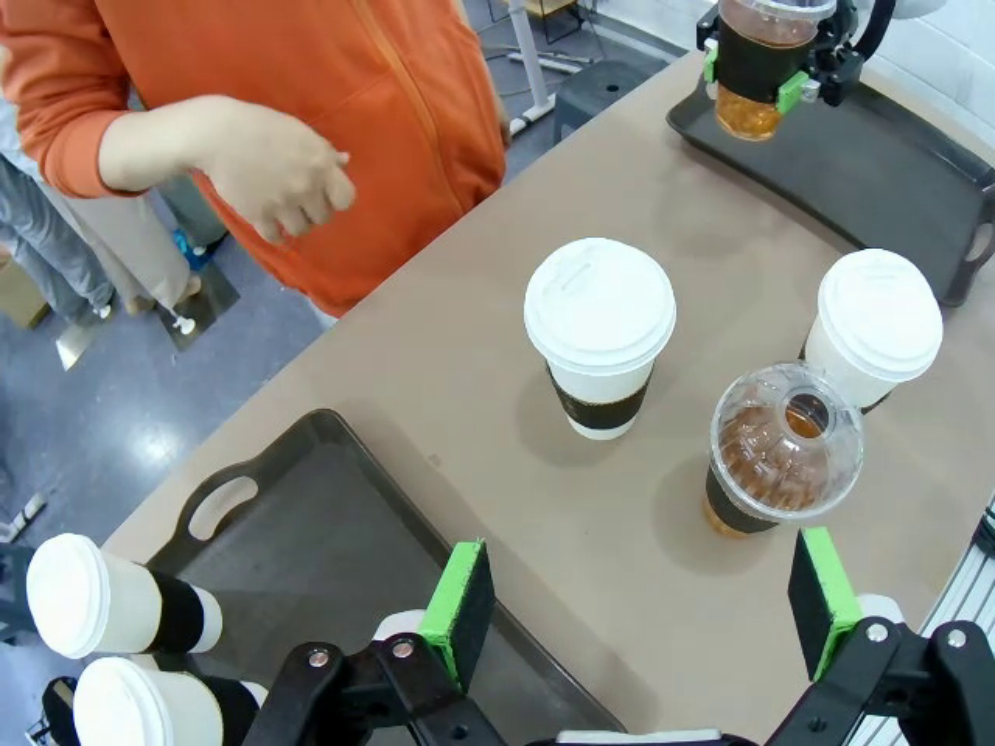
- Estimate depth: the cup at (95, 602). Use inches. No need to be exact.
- 11 inches.
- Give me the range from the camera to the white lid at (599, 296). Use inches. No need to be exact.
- 13 inches.
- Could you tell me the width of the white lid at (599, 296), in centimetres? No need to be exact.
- 9 centimetres.
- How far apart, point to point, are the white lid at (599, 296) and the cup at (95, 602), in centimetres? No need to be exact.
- 38 centimetres.
